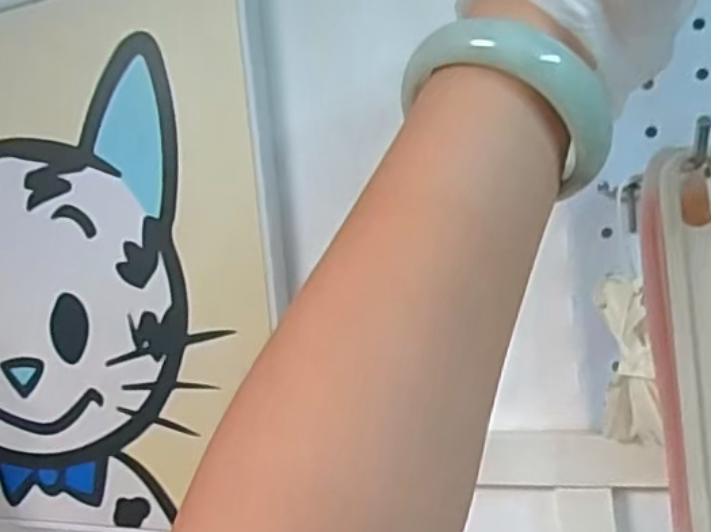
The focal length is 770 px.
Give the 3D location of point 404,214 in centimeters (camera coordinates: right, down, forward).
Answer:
(1.2, -1.3, 20.8)

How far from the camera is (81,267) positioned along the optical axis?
1.746ft

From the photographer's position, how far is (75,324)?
542mm

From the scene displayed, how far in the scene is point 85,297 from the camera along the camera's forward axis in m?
0.534

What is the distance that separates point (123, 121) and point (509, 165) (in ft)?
1.178

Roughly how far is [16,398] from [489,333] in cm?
46.5

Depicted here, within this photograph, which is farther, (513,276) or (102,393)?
(102,393)

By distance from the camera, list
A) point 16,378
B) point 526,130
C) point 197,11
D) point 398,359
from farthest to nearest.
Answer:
point 16,378, point 197,11, point 526,130, point 398,359

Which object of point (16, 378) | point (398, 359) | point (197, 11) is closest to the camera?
point (398, 359)

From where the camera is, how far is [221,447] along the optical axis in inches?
7.75

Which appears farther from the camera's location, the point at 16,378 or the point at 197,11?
the point at 16,378

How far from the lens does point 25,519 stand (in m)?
0.577

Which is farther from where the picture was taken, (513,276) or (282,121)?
(282,121)

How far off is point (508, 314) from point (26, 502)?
19.51 inches

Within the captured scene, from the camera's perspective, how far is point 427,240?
0.203 metres

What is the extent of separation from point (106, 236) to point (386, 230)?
1.207 feet

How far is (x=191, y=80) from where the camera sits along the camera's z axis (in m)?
0.507

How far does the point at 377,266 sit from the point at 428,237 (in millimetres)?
15

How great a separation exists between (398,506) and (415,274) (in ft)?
0.190

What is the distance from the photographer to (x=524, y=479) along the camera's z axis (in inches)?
18.90

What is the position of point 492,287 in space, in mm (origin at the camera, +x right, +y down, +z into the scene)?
(35, 6, 214)

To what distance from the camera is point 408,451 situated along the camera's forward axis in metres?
0.192

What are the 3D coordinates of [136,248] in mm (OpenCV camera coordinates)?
(-152, -12, 522)
